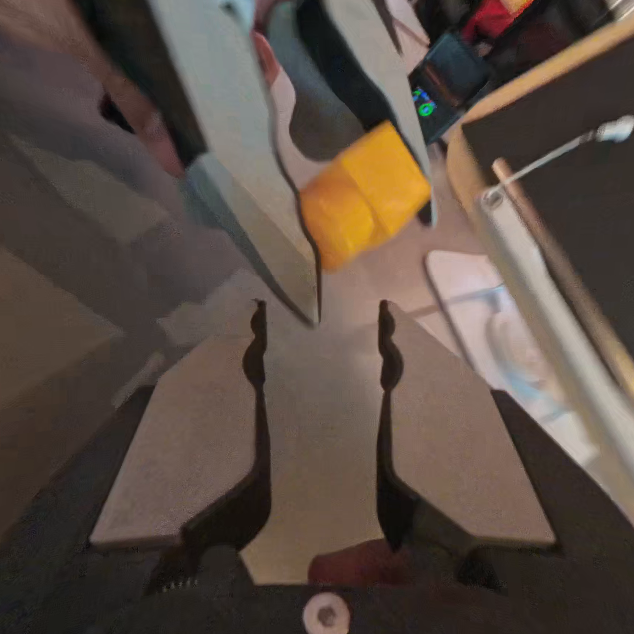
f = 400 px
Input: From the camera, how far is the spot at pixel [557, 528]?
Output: Close to 6 cm.
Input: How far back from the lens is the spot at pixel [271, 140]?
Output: Estimated at 13 cm.
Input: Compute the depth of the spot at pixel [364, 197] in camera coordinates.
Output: The camera is 14 cm from the spot at pixel [364, 197].
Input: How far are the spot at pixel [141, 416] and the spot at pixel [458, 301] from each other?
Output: About 33 cm, straight-line.
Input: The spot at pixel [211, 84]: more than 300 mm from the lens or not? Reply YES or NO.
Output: NO
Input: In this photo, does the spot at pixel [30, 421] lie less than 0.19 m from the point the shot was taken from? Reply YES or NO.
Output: YES
